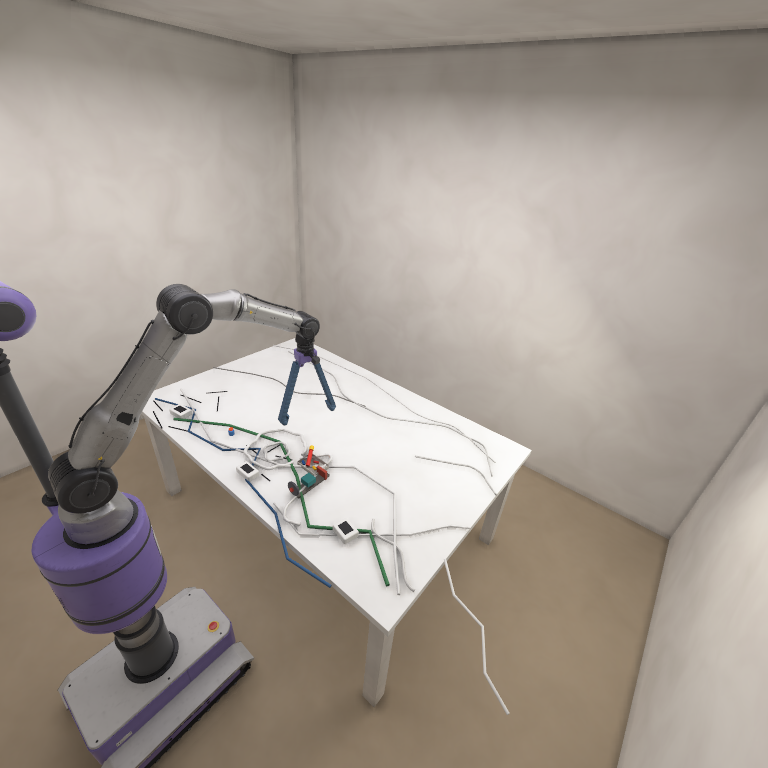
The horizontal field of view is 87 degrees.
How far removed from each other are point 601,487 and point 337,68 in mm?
3537

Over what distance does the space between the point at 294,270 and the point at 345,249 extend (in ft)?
2.270

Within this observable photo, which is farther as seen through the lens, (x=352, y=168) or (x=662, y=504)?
(x=352, y=168)

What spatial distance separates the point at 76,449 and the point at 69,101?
7.527 feet

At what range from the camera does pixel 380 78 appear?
107.08 inches

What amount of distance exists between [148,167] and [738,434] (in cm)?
391.3

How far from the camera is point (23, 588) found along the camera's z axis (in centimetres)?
207.4

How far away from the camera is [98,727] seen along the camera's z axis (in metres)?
1.446

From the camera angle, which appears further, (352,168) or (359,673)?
(352,168)

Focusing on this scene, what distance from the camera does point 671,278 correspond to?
211.5cm

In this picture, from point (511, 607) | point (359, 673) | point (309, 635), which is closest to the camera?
point (359, 673)

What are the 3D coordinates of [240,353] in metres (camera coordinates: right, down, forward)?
(-1.363, -0.290, 3.806)

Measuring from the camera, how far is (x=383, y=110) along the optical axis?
9.161 ft

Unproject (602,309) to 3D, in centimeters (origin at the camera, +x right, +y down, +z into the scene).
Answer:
(129.8, -44.3, 238.1)

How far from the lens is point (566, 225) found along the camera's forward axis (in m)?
2.336

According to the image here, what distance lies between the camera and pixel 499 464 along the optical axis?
2047mm

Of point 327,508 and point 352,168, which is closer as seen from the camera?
point 327,508

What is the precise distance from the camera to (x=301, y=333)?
1.440 m

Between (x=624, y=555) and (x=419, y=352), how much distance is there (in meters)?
2.012

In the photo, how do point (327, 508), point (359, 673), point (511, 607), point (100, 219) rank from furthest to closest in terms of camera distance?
1. point (100, 219)
2. point (511, 607)
3. point (359, 673)
4. point (327, 508)

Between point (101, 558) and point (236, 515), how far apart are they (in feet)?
4.788

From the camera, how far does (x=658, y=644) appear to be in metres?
1.868

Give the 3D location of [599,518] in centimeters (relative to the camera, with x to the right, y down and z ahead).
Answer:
(147.9, 92.3, 275.0)
